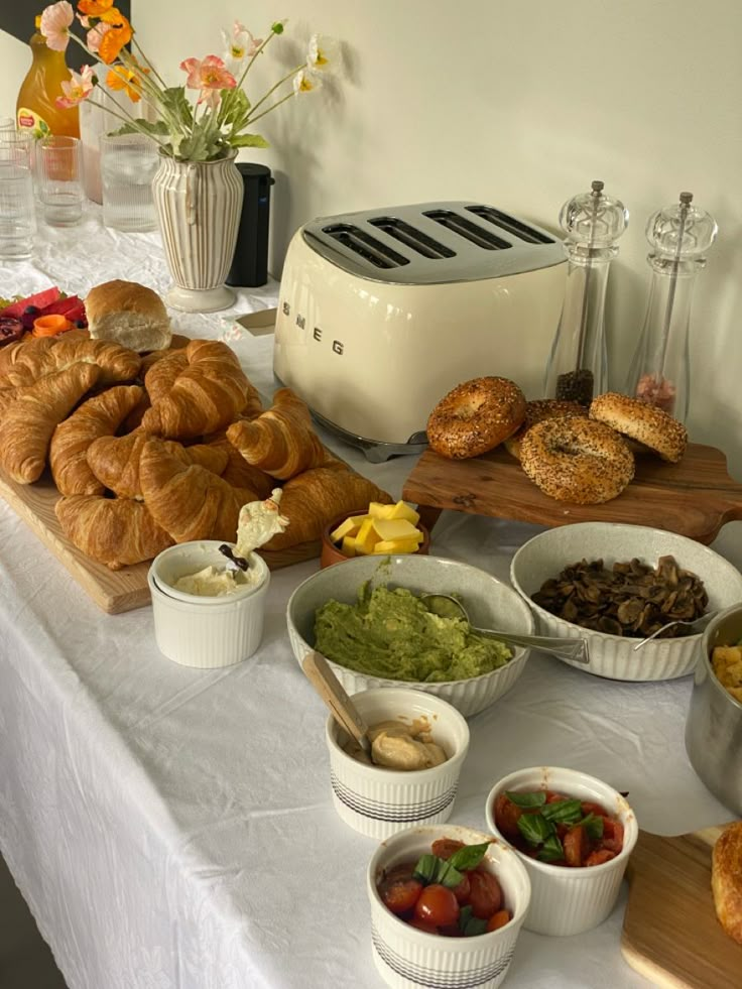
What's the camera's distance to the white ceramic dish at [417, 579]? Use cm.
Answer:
~144 cm
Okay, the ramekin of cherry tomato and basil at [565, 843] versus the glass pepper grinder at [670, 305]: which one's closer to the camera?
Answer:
the ramekin of cherry tomato and basil
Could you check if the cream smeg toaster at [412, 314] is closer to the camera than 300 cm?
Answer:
yes
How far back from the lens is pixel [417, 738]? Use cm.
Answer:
~127 cm
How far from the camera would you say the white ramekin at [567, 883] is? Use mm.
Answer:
~1169 mm
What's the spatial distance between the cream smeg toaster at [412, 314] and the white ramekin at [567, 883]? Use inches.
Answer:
~25 in
